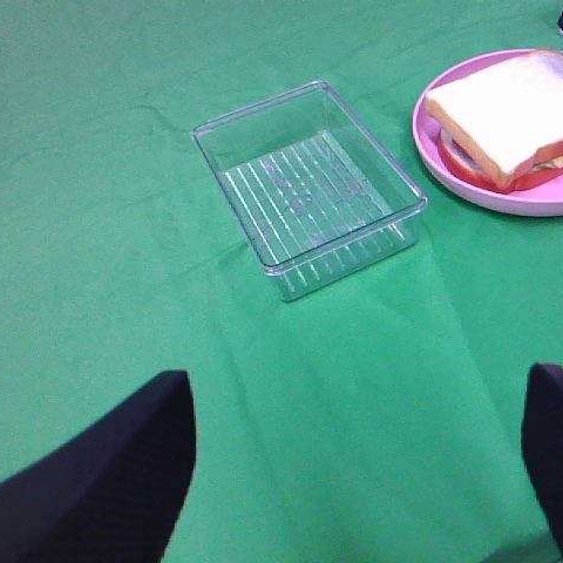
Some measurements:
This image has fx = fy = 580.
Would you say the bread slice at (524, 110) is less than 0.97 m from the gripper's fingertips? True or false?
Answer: true
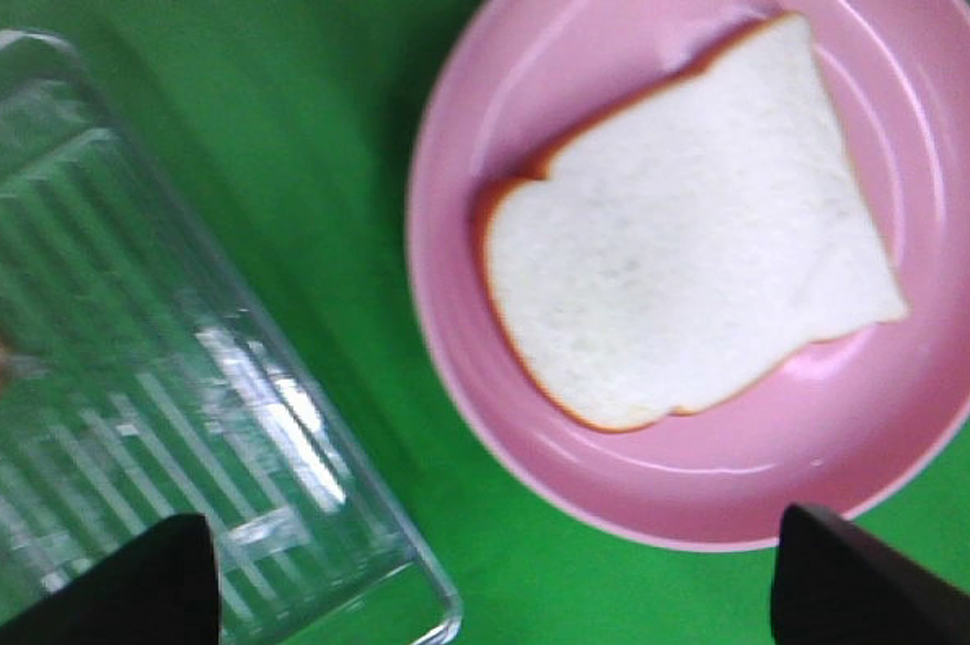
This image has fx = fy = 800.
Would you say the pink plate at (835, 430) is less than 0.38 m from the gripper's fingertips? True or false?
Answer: true
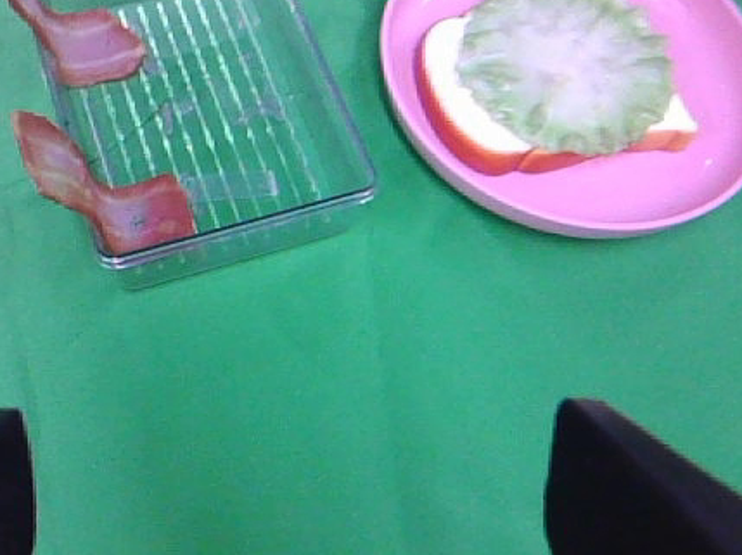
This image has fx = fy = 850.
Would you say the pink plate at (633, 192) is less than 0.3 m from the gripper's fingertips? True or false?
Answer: false
